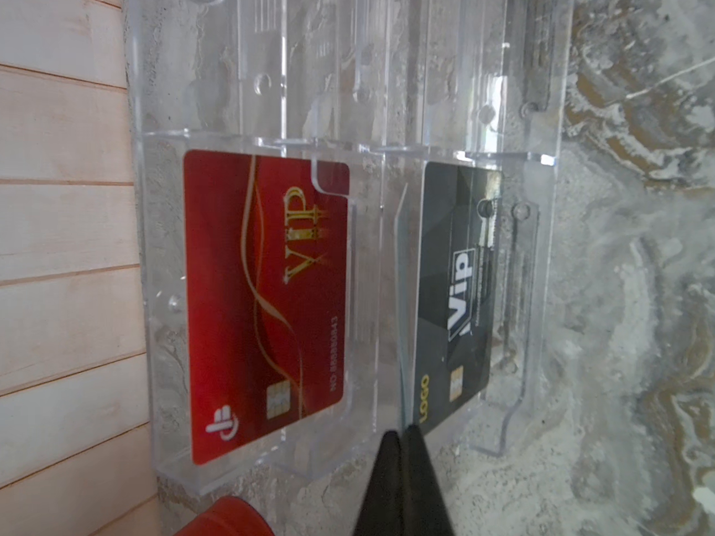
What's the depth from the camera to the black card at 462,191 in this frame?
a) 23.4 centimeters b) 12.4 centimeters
b
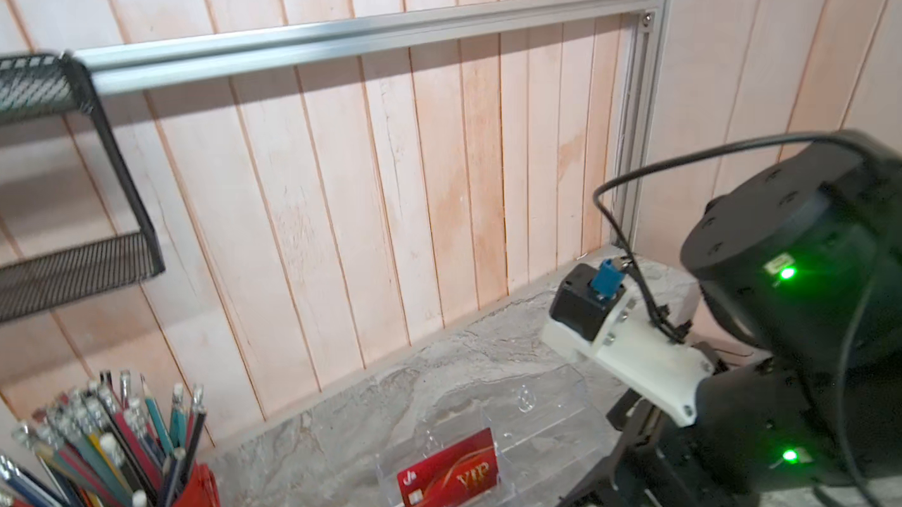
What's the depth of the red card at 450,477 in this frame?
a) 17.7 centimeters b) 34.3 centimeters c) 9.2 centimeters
b
